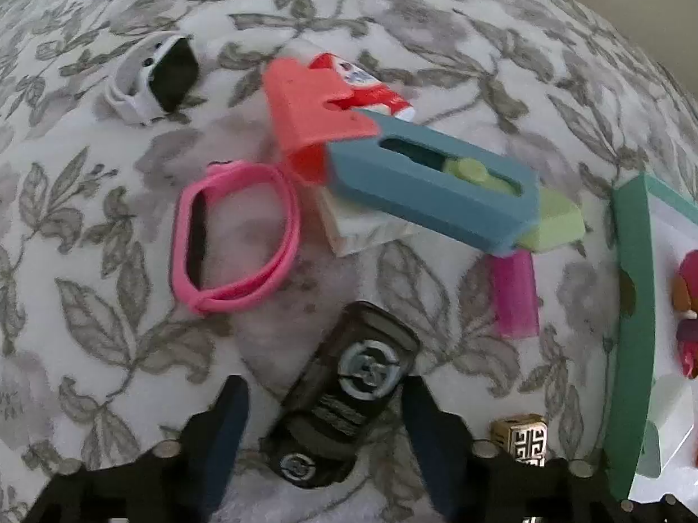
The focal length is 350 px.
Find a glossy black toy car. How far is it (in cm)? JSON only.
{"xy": [343, 396], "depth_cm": 10.4}
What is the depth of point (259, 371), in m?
0.130
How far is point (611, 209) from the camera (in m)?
0.144
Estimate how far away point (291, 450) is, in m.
0.110
